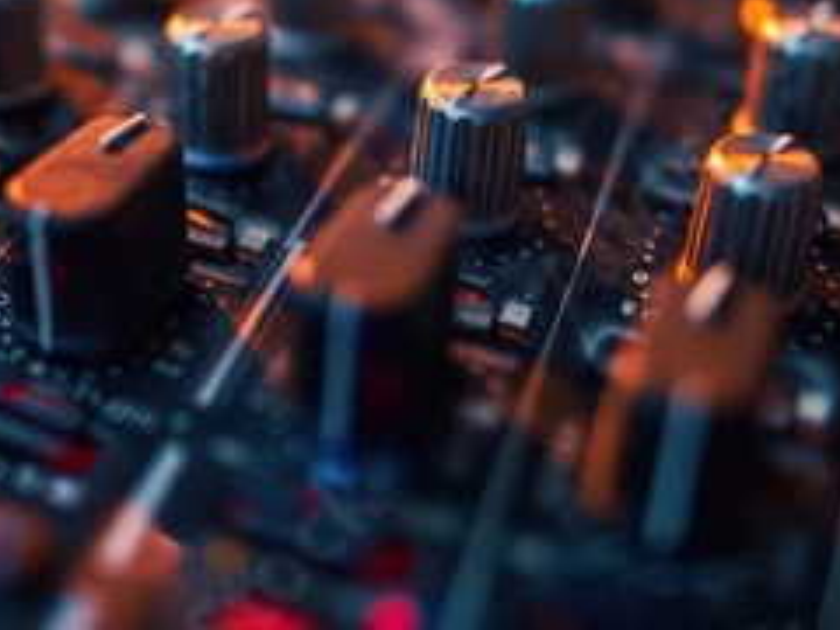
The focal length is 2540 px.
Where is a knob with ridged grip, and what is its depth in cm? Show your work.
Position in the image: (376, 320)
Edges: (362, 449), (397, 183)
Size in pixels = sqrt((397 - 362)**2 + (449 - 183)**2) = 268 px
Physical size ~ 1.8 cm
Distance from the camera = focal length * physical size / size in pixels = 2540 * 1.8 / 268 = 17.1 cm
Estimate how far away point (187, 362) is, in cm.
18.6
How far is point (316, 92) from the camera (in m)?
0.220
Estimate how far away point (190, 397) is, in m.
0.183
